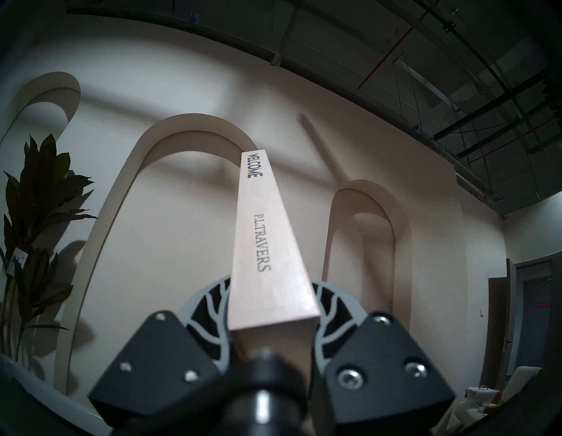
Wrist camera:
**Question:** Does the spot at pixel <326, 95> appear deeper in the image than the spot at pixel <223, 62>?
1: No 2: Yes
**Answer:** 2

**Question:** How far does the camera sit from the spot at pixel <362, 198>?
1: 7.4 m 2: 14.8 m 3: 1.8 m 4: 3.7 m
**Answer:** 3

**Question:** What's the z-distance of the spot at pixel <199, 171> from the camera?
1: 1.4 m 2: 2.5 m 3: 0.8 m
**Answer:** 1

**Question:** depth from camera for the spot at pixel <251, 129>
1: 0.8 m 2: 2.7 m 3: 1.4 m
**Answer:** 3

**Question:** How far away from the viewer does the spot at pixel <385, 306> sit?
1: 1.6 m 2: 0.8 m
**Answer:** 1

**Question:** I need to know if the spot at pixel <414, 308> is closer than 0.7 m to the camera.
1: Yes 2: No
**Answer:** 2

